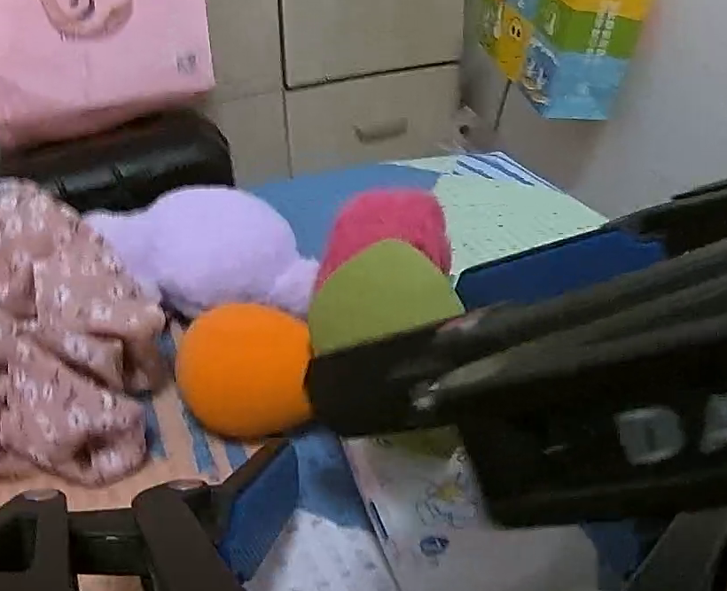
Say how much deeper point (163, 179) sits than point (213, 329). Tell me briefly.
595 mm more distance.
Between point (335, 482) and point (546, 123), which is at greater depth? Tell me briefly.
Farther: point (546, 123)
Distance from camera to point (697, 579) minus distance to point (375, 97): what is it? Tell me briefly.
That's about -1056 mm.
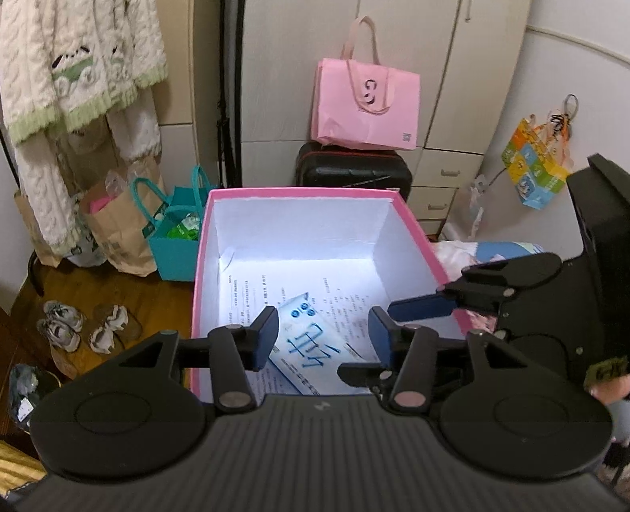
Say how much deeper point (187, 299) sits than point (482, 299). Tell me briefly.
890 mm more distance.
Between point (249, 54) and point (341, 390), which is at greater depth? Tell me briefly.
Farther: point (249, 54)
